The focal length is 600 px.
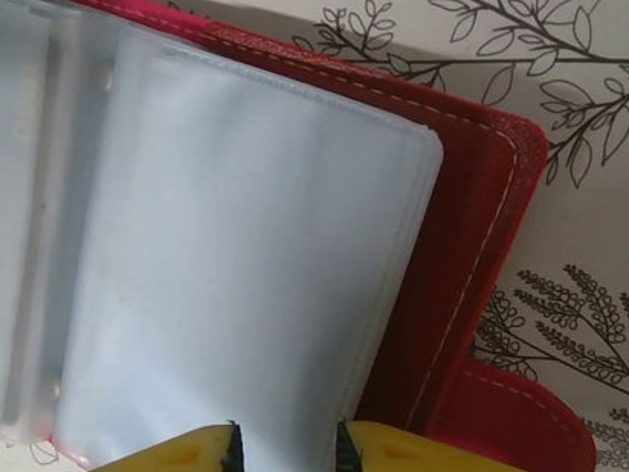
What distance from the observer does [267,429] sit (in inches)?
4.21

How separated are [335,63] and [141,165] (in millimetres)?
39

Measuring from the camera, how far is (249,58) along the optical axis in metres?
0.102

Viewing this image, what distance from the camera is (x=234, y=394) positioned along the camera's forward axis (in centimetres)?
10.8

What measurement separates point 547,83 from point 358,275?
0.042m

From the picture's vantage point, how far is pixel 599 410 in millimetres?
103

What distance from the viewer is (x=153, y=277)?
0.110 metres

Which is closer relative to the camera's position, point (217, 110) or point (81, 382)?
point (217, 110)

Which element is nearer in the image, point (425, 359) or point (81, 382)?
point (425, 359)

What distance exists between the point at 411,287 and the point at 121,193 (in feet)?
0.180

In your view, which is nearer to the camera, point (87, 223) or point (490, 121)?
point (490, 121)

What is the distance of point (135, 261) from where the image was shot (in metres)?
0.111

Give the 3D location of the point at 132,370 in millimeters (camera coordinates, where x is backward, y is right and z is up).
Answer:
(-117, -36, -27)

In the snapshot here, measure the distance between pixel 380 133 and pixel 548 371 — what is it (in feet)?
0.167

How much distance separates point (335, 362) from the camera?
10.0 cm

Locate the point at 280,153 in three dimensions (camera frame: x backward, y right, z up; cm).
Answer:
(-9.5, -0.6, 1.3)

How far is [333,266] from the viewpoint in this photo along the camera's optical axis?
96mm

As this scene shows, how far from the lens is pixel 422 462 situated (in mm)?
76

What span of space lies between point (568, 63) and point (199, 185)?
6.2cm

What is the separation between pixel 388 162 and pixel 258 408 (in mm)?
50

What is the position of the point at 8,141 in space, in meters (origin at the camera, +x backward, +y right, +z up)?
(-0.115, -0.061, 0.019)
